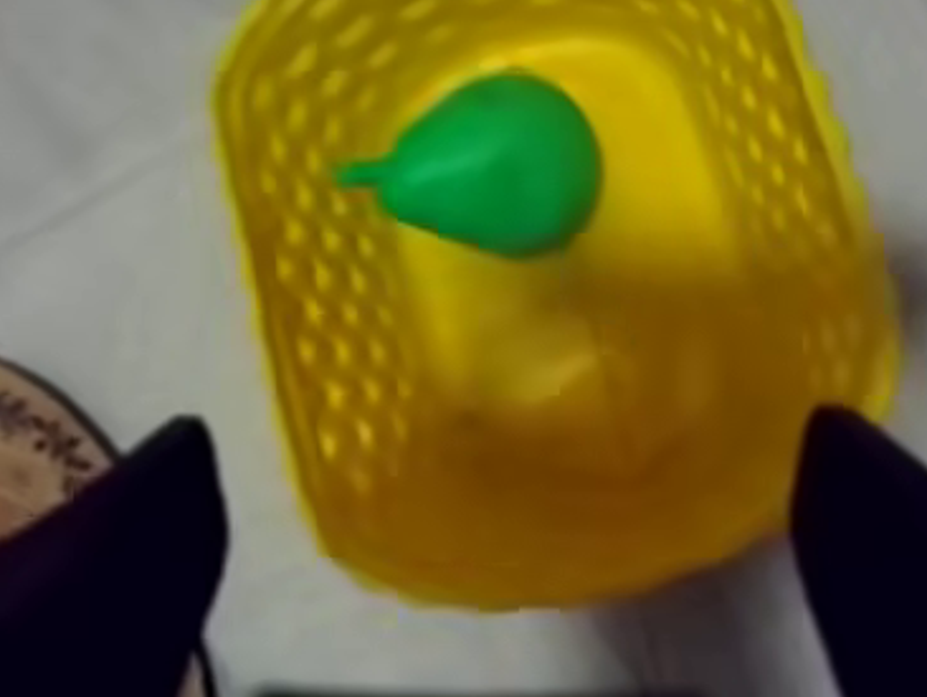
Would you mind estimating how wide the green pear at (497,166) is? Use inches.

Looks like 2.9in.

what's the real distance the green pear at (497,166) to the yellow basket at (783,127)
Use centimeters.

Somewhere around 10.0cm.

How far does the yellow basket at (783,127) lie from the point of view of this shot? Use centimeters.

Roughly 31.3cm from the viewpoint.

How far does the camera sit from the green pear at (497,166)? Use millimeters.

That's 344mm.

